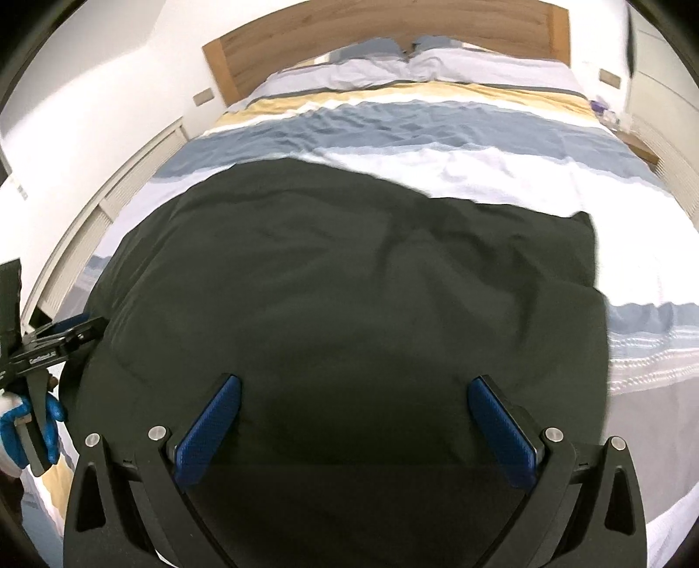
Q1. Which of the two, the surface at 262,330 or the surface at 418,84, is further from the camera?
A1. the surface at 418,84

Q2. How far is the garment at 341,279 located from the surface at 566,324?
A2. ~120 millimeters

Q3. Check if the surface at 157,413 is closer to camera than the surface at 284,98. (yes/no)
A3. yes

